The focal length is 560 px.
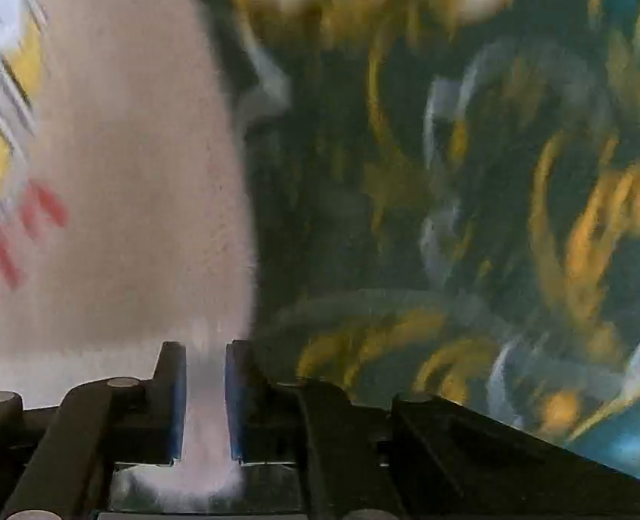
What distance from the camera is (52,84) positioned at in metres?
0.195

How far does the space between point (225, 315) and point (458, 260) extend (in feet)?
0.247

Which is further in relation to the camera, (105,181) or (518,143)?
(105,181)

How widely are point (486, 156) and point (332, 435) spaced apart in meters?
0.118

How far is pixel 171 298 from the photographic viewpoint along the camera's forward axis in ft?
0.604

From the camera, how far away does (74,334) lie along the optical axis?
19.9 centimetres

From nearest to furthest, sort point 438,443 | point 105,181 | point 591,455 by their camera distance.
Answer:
point 438,443, point 591,455, point 105,181

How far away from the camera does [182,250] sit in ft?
0.597

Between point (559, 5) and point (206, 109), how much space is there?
0.123m

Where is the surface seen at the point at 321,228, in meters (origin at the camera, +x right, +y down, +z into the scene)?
(0.001, -0.010, 0.187)

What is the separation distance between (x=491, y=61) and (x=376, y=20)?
4.1 cm

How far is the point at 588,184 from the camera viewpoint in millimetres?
164

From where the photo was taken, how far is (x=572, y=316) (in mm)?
167

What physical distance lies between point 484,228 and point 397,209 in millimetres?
29

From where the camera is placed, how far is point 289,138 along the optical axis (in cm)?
18.9

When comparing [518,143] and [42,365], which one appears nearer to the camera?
[518,143]

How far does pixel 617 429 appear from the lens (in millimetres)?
163

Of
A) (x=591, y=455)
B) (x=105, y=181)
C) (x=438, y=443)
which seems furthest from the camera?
(x=105, y=181)

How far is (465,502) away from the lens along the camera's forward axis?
0.064 m

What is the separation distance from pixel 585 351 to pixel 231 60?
156 mm

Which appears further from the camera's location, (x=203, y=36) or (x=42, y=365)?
(x=42, y=365)

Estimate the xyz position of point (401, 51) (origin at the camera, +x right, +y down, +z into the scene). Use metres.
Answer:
(0.029, -0.067, 0.177)

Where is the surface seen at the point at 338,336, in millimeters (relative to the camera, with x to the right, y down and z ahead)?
(7, 25, 187)
